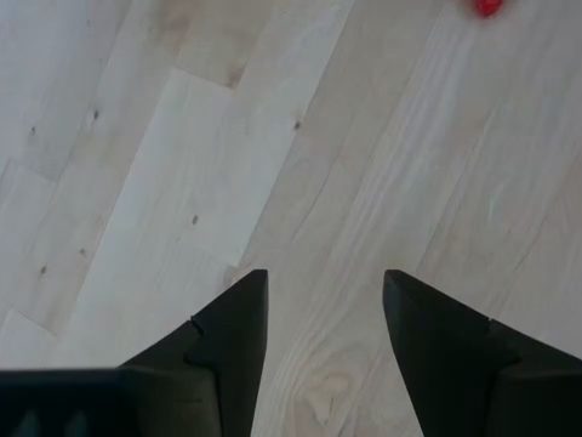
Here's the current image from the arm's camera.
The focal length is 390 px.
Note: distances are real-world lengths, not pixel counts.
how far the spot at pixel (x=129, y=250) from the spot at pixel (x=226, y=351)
0.211 m
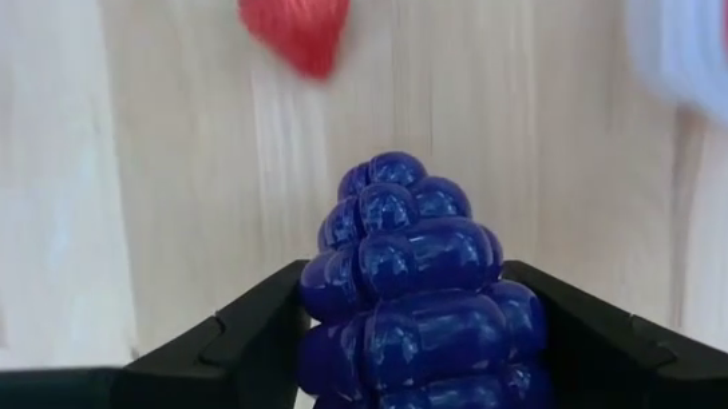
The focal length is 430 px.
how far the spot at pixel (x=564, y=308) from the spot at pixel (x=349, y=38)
0.105 m
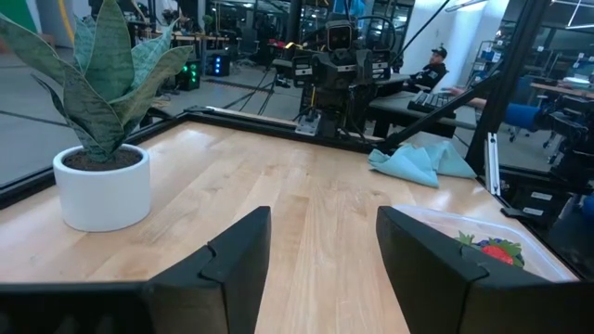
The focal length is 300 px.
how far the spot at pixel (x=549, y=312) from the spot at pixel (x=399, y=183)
0.581 m
